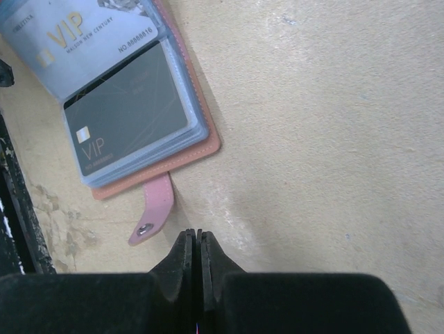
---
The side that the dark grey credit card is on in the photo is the left.
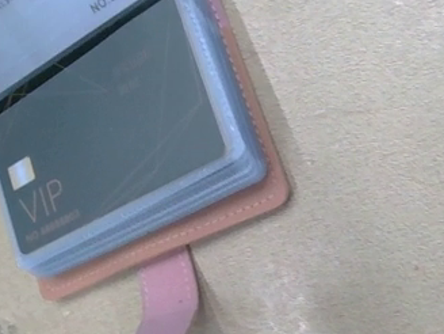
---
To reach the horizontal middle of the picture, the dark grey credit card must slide right.
